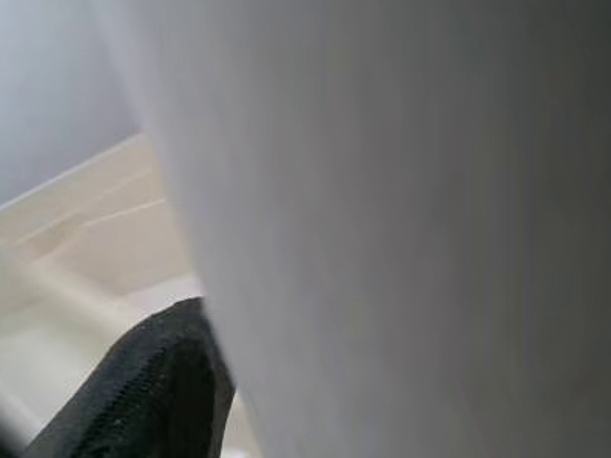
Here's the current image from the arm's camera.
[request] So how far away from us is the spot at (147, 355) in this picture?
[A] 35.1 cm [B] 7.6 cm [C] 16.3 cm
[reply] [B] 7.6 cm
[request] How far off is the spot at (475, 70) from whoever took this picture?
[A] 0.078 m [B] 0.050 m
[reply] [B] 0.050 m
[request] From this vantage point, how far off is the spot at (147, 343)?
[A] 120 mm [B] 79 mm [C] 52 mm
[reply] [B] 79 mm
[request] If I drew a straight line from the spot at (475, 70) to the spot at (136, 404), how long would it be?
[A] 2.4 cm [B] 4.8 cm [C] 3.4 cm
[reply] [B] 4.8 cm
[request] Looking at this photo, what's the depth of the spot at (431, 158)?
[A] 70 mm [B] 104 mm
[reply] [A] 70 mm
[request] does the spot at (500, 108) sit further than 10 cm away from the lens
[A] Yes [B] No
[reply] [B] No
